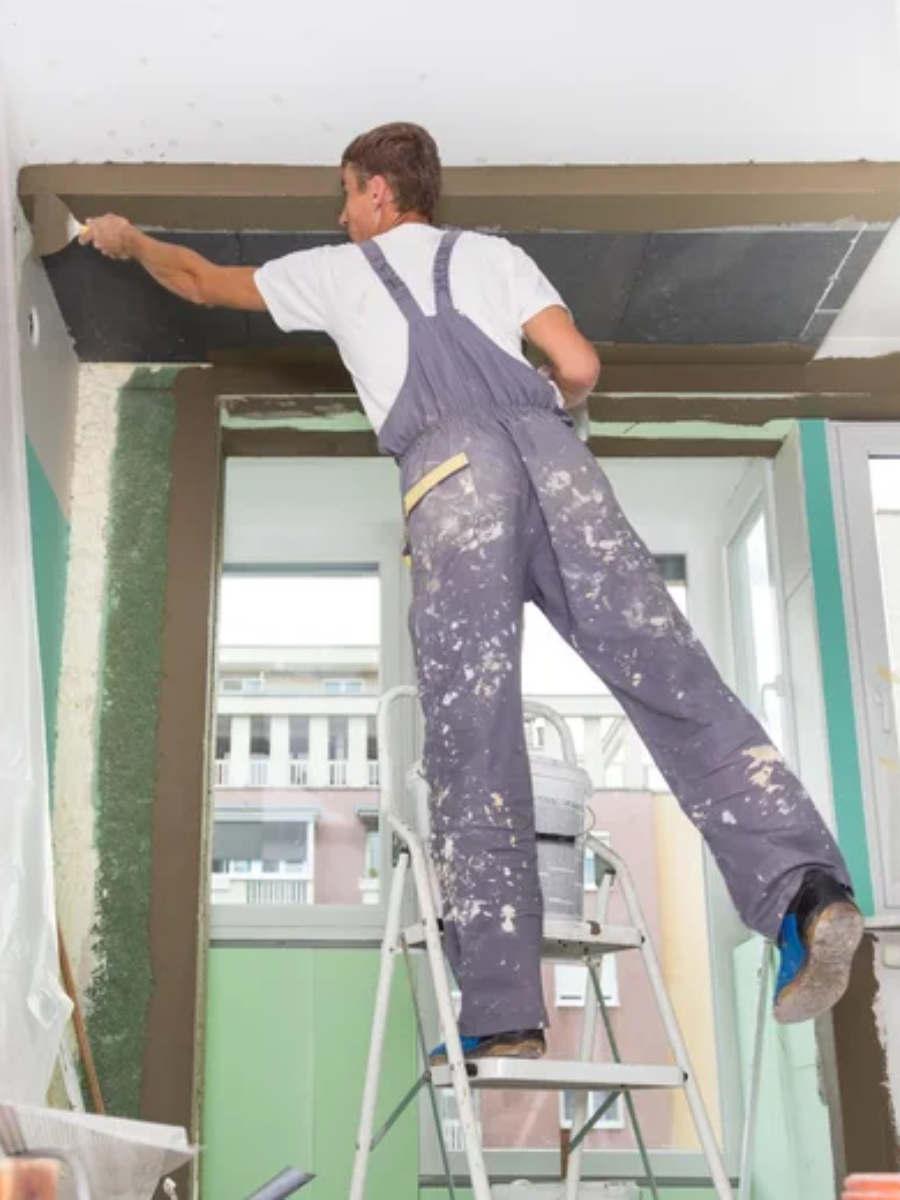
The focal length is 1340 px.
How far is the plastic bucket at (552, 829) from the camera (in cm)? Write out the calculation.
Opposite edges: (407, 786), (590, 786)
Physical size ≈ 28.7 cm
Size in pixels = 590 − 407 = 183 px
Depth = focal length × physical size ÷ size in pixels = 1340 × 28.7 ÷ 183 = 210.2 cm
